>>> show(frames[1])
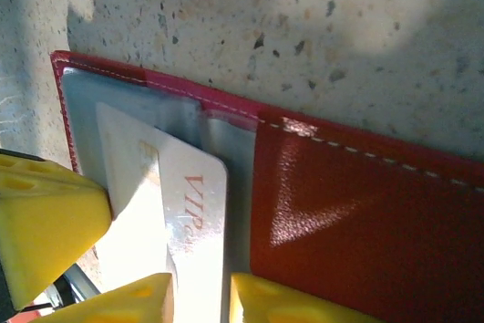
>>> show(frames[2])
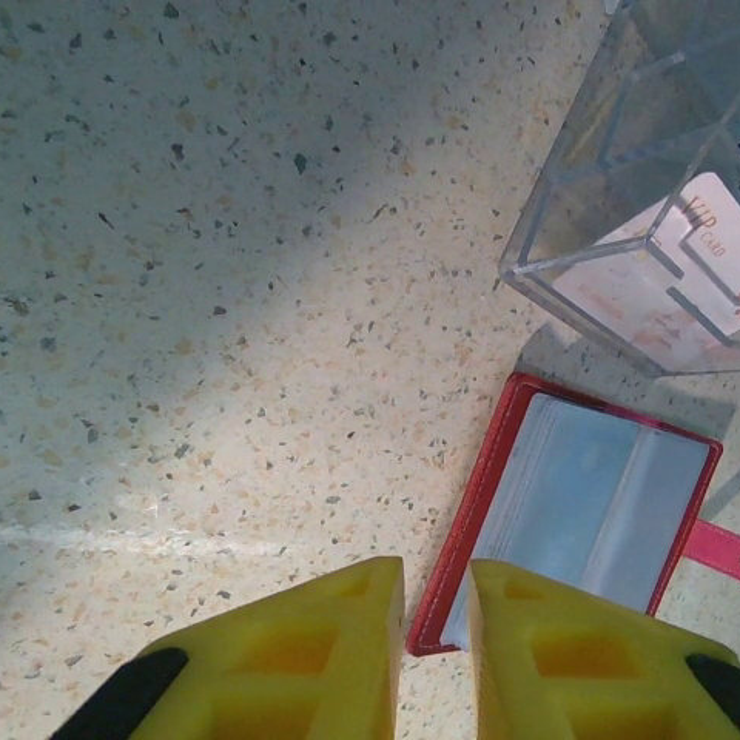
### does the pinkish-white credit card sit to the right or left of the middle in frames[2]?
right

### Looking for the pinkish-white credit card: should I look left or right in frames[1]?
left

